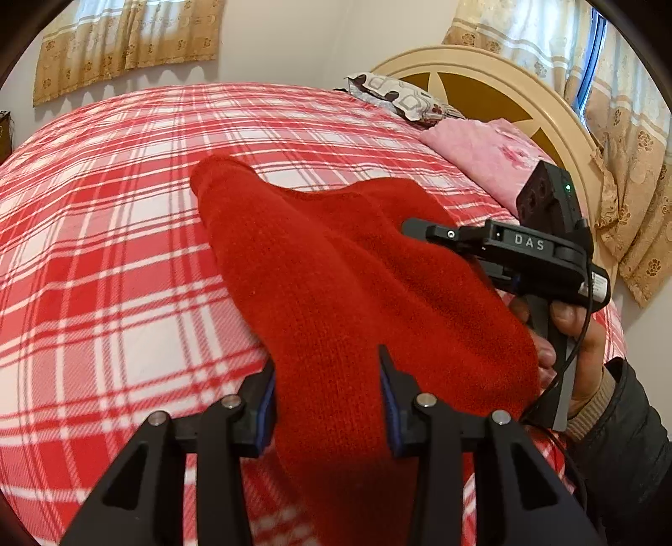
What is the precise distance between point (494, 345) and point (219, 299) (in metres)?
0.181

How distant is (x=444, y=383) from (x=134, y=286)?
0.216 metres

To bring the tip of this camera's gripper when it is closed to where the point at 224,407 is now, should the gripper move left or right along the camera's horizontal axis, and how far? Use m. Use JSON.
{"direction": "left", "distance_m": 0.034}

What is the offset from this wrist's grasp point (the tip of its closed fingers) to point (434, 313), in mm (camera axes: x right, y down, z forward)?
(63, -18, 11)

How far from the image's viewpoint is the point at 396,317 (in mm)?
140

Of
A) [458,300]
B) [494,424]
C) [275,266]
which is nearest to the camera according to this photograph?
[494,424]

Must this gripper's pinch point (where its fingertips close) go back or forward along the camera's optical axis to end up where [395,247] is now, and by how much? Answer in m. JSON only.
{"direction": "forward", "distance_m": 0.028}

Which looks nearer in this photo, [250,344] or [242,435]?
[242,435]

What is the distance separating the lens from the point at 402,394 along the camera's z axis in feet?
0.263

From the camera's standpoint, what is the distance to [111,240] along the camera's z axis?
16.8 centimetres

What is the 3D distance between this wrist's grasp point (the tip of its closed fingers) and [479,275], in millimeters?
105

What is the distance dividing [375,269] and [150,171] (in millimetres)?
302

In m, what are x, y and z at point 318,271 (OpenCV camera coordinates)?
(-0.004, -0.005, 0.110)

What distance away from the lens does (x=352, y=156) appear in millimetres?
399

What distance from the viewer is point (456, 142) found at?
578mm

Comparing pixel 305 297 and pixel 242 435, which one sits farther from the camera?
pixel 305 297

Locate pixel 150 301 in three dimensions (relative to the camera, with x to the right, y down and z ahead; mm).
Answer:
(-124, 12, 148)

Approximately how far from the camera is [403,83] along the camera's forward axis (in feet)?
2.681

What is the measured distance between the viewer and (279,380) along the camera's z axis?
0.307ft

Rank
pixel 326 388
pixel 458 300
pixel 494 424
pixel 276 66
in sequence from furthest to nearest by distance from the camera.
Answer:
pixel 276 66, pixel 458 300, pixel 326 388, pixel 494 424

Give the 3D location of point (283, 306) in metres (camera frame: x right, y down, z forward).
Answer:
(-0.018, 0.009, 0.105)

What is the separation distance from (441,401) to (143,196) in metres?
0.308

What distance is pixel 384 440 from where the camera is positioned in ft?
0.254

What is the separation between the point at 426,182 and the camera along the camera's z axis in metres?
0.409

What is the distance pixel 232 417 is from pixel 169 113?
0.654 meters

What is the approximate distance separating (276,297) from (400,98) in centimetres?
105.5

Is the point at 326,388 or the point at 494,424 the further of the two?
the point at 326,388
